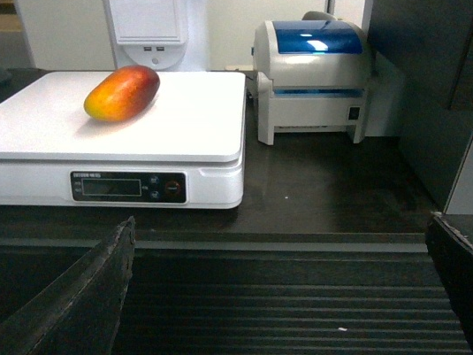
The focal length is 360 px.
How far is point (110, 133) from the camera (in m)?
0.43
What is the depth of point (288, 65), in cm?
51.5
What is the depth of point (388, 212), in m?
0.43
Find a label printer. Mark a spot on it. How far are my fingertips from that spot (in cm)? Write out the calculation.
Where the fingertips would meet: pixel (274, 231), depth ≈ 10.1 cm
Label printer: pixel (312, 81), depth ≈ 52.3 cm
Ahead = object depth − fingertip depth = 52.3 − 10.1 = 42.2 cm
Right of the fingertips ≈ 9.3 cm
Down from the fingertips ≈ -12.4 cm
Distance = √(ahead² + right² + down²) = √(42.2² + 9.3² + (-12.4)²) = 45.0 cm
